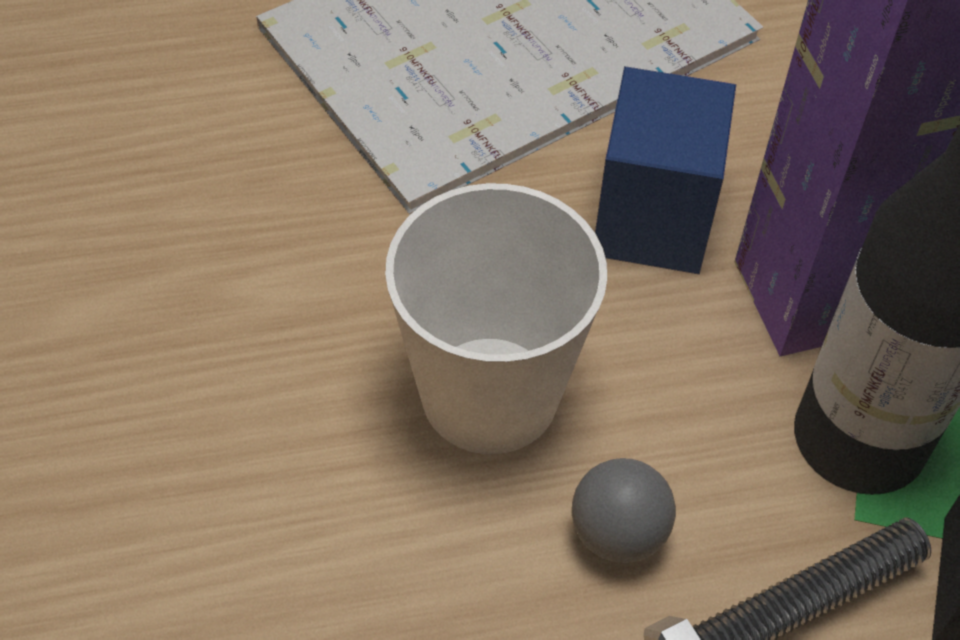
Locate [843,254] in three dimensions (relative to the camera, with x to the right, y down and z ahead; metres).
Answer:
(0.153, -0.027, 0.591)

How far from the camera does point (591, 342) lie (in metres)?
0.653

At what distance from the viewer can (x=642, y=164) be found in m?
0.621

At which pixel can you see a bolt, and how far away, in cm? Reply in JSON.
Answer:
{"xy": [809, 589], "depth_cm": 56.0}

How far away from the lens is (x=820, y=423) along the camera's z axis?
0.594 m

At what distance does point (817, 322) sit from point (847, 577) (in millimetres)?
124

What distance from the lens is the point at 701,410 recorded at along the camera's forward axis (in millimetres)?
634

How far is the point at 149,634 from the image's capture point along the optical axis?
568 mm

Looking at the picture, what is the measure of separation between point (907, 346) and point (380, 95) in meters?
0.319

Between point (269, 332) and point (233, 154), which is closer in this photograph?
point (269, 332)

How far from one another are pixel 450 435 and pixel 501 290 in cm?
6.8

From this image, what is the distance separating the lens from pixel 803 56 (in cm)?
55.7

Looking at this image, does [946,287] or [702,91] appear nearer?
[946,287]

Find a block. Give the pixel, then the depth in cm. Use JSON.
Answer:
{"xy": [664, 169], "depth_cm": 62.1}

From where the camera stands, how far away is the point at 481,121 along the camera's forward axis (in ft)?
2.353

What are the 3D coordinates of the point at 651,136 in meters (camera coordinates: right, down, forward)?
(0.077, -0.082, 0.630)

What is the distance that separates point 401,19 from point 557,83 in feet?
0.310

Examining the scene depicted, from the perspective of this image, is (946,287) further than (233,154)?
No

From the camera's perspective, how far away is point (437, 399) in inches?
23.06
